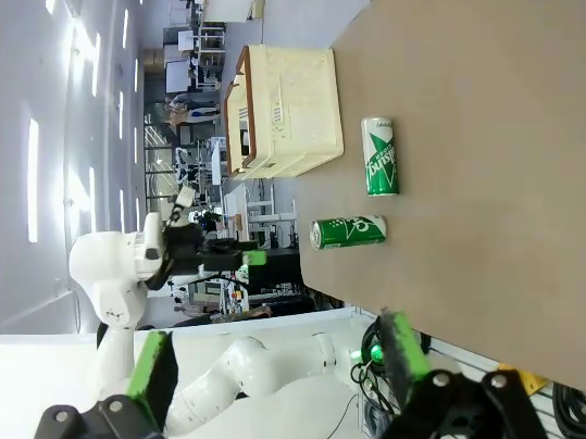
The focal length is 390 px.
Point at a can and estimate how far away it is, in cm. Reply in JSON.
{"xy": [376, 128], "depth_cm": 61.7}
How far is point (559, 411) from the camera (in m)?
0.397
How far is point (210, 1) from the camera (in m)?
4.464
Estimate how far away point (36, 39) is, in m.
2.794
